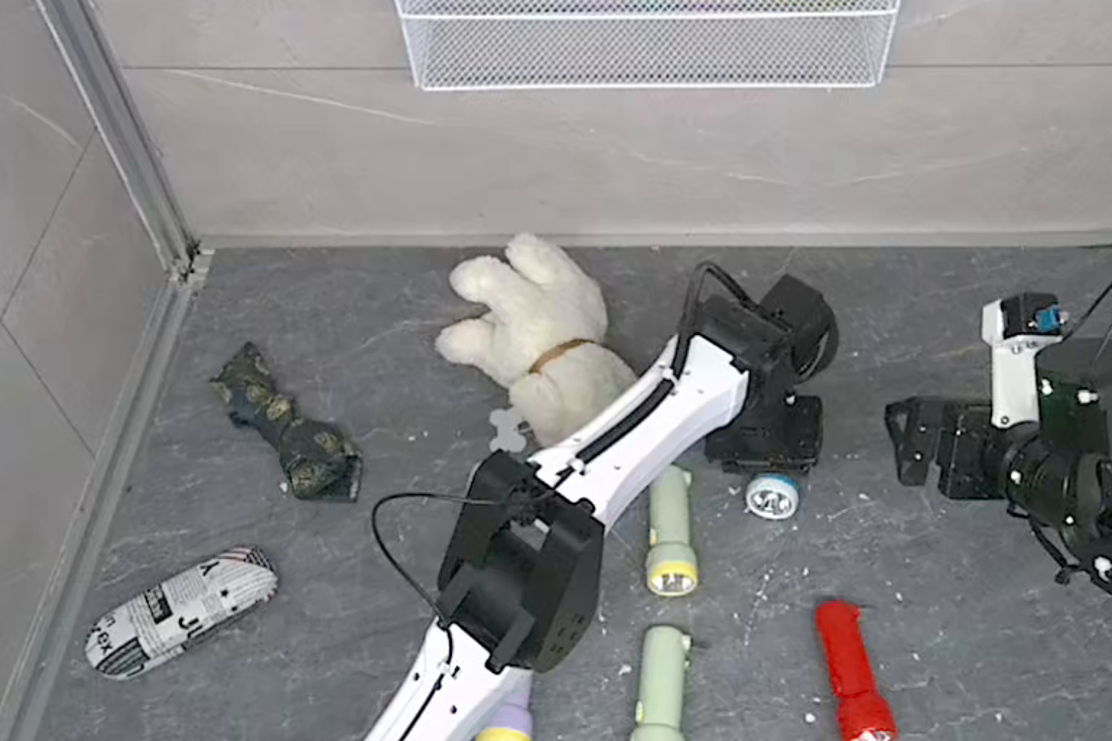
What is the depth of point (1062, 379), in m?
0.62
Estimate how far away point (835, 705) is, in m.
0.87
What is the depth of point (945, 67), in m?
1.08
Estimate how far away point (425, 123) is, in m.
1.15
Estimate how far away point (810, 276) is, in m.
1.20
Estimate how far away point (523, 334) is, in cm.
102.5
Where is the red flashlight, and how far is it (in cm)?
(865, 714), 85.0 cm
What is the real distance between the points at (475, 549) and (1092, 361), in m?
0.40
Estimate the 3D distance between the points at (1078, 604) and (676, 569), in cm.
36.3
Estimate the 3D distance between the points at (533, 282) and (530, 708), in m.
0.41
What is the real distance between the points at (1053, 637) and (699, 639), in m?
0.31
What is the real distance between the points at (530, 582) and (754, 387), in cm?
22.8
